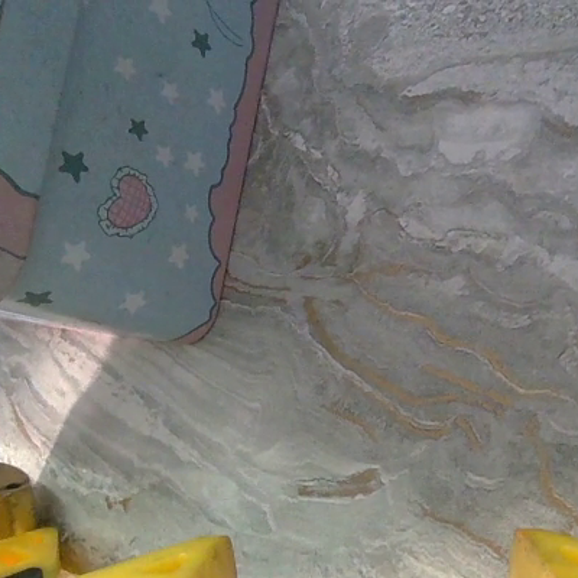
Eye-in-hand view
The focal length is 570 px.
If an object at the centre and the padlock at pixel (5,487) were listed from right to left, would the padlock at pixel (5,487) be listed after or before the centre object? after
Which side, left or right, should the arm veer to deliberately nudge the padlock at pixel (5,487)? left
Gust hitting the pastel blue-and-pink cartoon tin box at pixel (78,130) on its centre-facing side: would it move right or left in the photo? left
